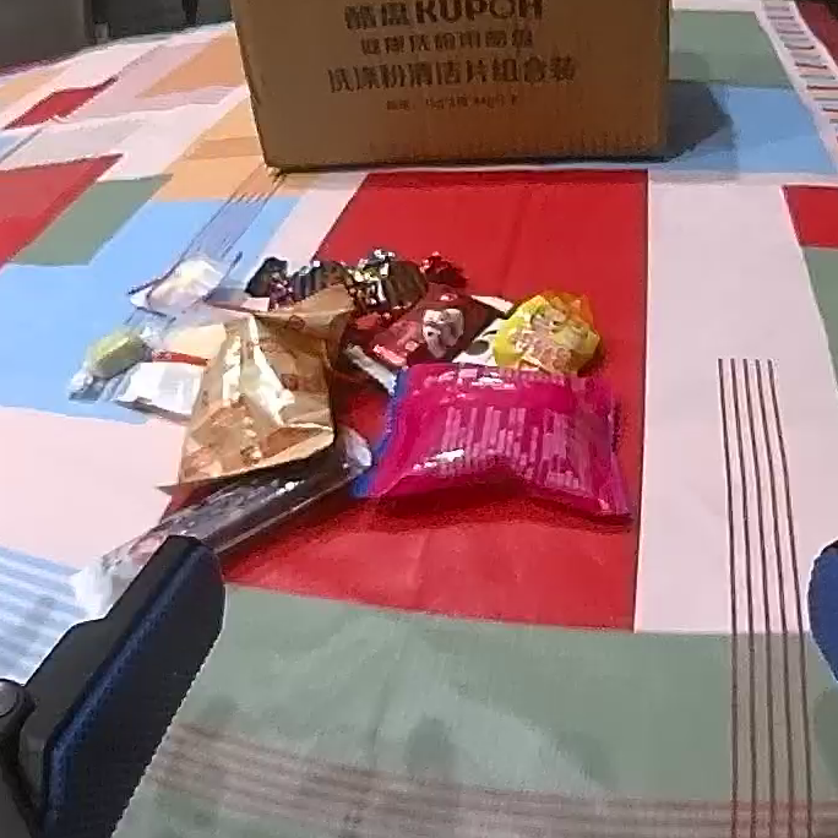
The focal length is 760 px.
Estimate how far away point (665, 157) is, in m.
0.410
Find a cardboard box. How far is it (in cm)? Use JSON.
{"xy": [419, 21], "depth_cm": 36.5}
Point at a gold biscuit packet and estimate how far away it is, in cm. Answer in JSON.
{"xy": [262, 392], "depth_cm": 23.4}
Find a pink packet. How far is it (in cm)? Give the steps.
Position in the image: (528, 430)
Edges: (386, 427), (614, 446)
Size in the image = √((614 − 386)² + (446 − 427)²) = 229 px
True size ≈ 7.3 cm
Distance from the camera = focal length × true size / size in the image = 760 × 7.3 / 229 = 24.2 cm
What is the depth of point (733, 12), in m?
0.650
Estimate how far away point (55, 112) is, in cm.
62.7
